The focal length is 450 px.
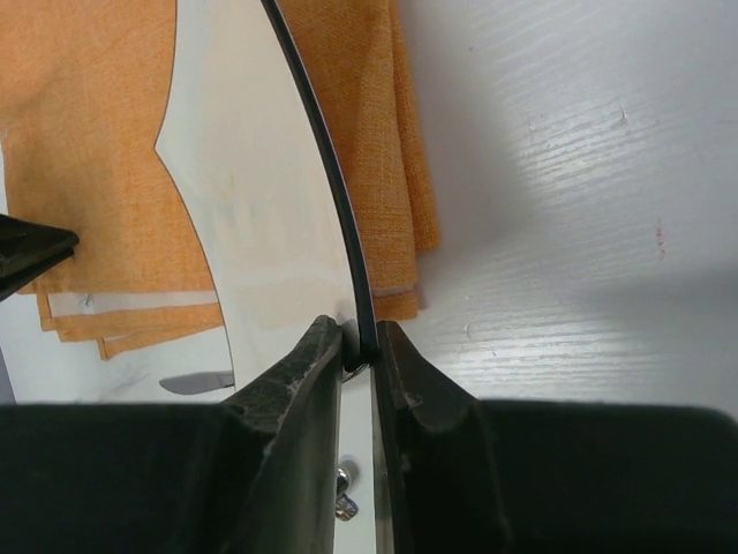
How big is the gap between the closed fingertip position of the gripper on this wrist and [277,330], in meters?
0.082

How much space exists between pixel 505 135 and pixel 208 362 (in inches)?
10.72

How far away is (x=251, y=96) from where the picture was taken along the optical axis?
19.4cm

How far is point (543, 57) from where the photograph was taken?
0.589ft

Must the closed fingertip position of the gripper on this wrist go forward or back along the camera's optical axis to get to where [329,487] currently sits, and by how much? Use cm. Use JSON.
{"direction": "back", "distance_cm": 5.2}

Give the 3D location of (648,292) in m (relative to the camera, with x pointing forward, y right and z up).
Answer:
(0.180, 0.114, -0.008)

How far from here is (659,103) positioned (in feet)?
0.535

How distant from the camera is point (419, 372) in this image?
9.6cm

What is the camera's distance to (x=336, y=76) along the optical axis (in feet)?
0.618

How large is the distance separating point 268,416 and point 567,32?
18.1 cm

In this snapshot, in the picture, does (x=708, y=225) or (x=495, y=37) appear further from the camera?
(x=495, y=37)

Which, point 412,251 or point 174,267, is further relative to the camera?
point 174,267

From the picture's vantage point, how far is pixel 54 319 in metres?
0.445

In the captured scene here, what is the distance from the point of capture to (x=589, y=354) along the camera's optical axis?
196 mm

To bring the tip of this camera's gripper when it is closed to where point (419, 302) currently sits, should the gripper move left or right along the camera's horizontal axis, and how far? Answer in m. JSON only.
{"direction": "right", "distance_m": 0.029}

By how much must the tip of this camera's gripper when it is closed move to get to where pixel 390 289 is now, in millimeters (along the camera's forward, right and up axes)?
(49, 13, 12)

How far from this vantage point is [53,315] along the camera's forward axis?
0.445 meters

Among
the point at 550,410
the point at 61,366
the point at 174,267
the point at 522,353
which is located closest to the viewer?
the point at 550,410

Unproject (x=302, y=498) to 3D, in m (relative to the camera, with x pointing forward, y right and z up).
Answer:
(0.059, -0.009, -0.030)

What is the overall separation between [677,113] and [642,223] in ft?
0.134

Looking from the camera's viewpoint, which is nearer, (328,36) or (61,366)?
(328,36)

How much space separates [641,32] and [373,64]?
0.334ft

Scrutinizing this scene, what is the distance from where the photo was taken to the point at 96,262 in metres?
0.385

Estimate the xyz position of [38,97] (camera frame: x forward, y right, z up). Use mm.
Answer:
(388, -286, 153)

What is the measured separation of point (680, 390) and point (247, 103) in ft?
0.717

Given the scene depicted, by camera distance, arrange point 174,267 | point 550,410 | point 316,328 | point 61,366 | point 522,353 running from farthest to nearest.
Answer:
point 61,366
point 174,267
point 522,353
point 316,328
point 550,410

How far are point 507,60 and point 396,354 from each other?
0.471ft
